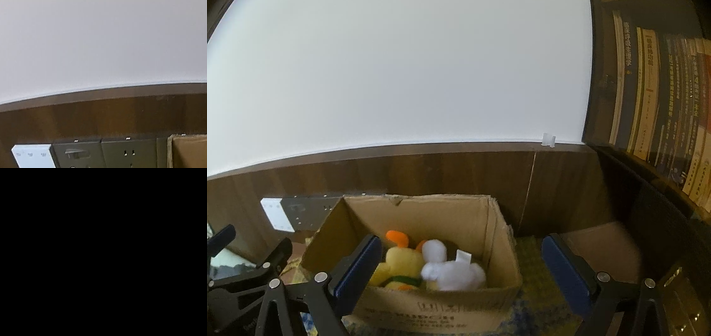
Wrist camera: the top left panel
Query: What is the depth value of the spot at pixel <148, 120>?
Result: 27.1 centimetres
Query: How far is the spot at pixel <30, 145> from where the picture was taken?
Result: 32.4 centimetres
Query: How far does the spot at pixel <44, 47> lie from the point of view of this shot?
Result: 31.3 centimetres
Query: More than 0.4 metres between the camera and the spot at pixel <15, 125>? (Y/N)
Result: N
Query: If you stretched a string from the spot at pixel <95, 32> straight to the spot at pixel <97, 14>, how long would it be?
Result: 2.9 centimetres
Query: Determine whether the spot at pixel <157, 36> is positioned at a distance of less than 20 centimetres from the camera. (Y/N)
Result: N
